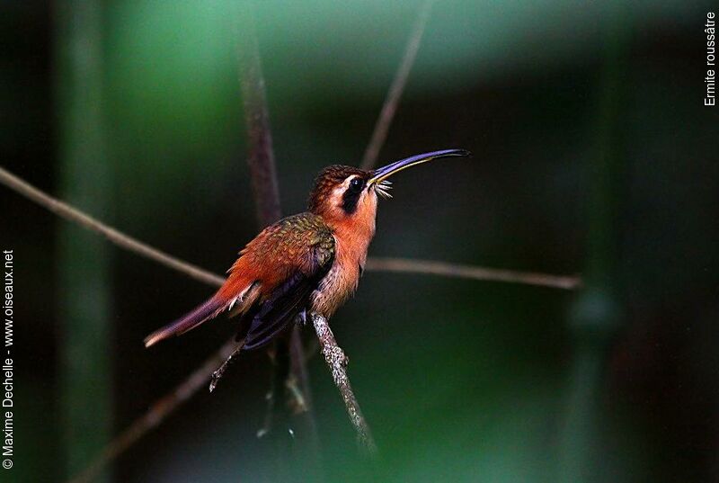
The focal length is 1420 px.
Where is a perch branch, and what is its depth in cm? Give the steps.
Location: (342, 380)
Edge pixels: (315, 314), (371, 454)
Size in the image = sqrt((371 - 315)**2 + (454 - 314)**2) = 151 px
True size ~ 3.2 cm
Distance = focal length * true size / size in the image = 1420 * 3.2 / 151 = 30.1 cm
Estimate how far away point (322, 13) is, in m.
0.414
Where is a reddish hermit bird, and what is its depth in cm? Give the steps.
Location: (304, 257)
Edge pixels: (147, 346), (460, 149)
Size in the image = sqrt((460 - 147)**2 + (346 - 149)**2) = 370 px
True size ~ 9.4 cm
Distance = focal length * true size / size in the image = 1420 * 9.4 / 370 = 36.1 cm
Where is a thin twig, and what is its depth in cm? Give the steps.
Location: (474, 272)
Edge pixels: (368, 261), (580, 282)
Size in the image = sqrt((580 - 368)**2 + (282 - 261)**2) = 213 px
True size ~ 5.6 cm
Distance = focal length * true size / size in the image = 1420 * 5.6 / 213 = 37.3 cm
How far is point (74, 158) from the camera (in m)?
0.404
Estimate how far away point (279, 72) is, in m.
0.495
